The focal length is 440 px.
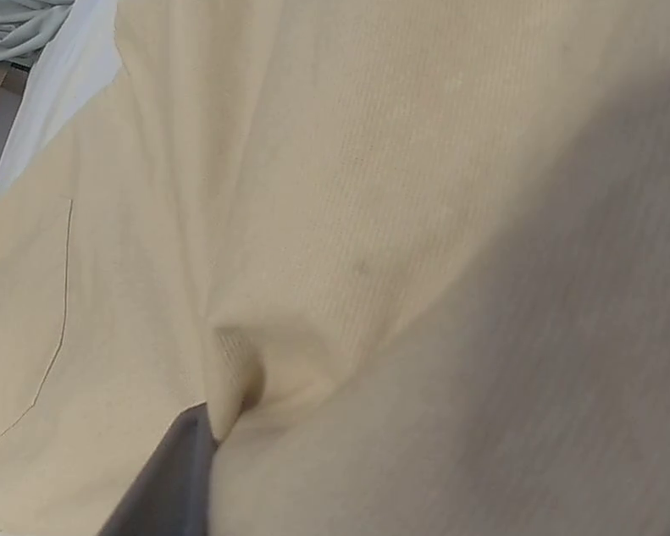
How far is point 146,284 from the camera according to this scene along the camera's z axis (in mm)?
134

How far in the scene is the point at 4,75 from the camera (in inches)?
35.86

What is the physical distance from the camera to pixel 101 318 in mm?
144

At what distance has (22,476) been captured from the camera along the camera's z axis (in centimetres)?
14.2

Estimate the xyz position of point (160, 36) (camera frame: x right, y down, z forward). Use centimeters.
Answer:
(-6.5, -8.9, 14.5)

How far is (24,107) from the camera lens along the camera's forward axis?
769mm

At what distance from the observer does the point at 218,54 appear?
0.130 metres

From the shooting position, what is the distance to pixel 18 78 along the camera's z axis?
94.6cm

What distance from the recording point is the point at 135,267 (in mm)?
140

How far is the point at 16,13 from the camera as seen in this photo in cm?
80.1
